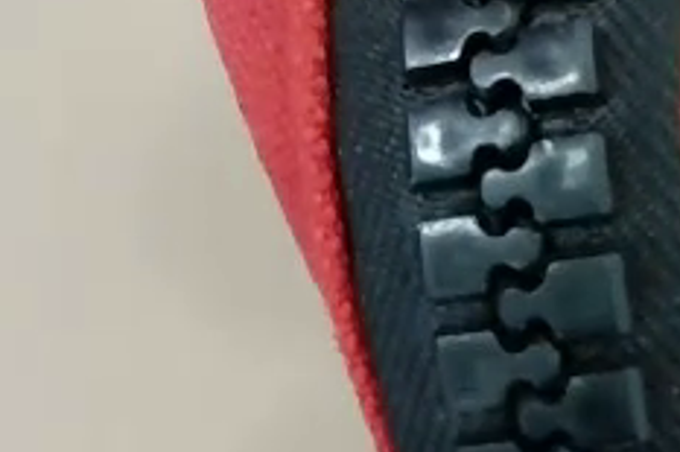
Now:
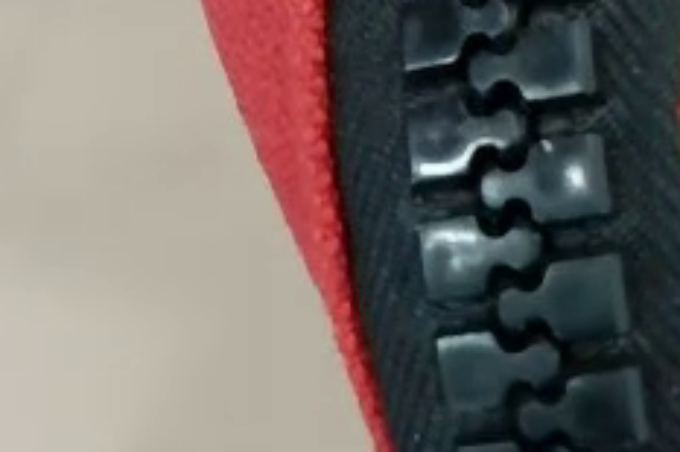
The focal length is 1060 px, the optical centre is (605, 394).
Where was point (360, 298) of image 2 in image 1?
on the gripper
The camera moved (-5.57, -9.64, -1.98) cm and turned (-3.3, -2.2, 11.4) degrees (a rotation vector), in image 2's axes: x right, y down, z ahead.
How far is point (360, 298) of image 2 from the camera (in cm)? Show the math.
In image 1: it moves with the camera, so can't triangulate
Depth ≈ 7.5 cm
